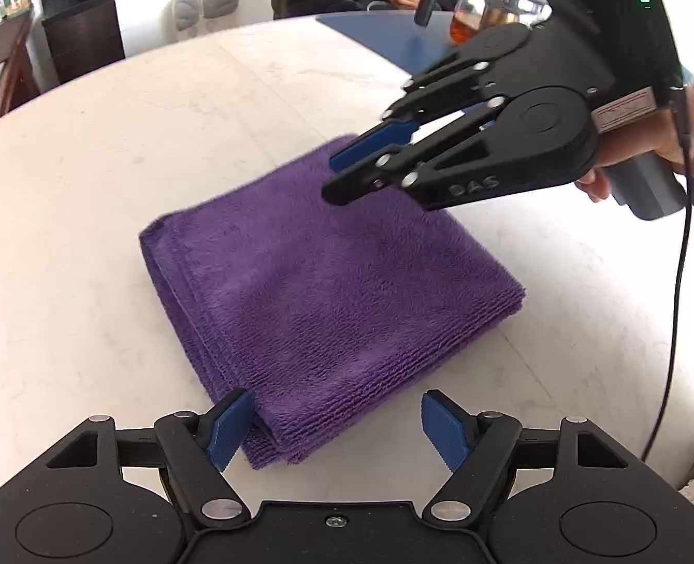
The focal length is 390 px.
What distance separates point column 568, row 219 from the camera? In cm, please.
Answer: It's roughly 28.4 cm from the lens.
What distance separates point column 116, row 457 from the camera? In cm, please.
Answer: It's roughly 6.8 cm from the lens.
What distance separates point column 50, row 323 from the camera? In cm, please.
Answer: It's roughly 17.9 cm from the lens.
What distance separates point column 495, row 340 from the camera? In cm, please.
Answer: It's roughly 21.1 cm from the lens.
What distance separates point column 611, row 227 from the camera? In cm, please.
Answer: It's roughly 29.1 cm from the lens.
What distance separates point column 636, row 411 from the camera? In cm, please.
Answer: It's roughly 19.3 cm from the lens.
